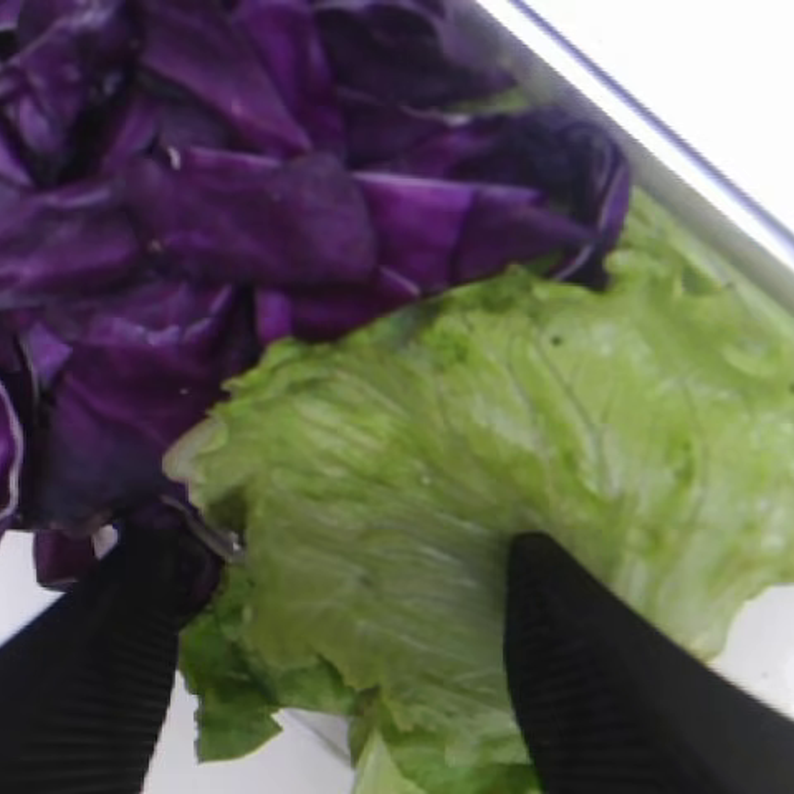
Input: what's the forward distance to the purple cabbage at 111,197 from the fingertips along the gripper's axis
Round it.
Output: 2 cm.
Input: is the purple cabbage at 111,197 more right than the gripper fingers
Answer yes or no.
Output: No.
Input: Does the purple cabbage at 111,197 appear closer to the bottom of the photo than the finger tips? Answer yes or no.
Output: No.
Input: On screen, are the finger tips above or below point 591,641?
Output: Above.
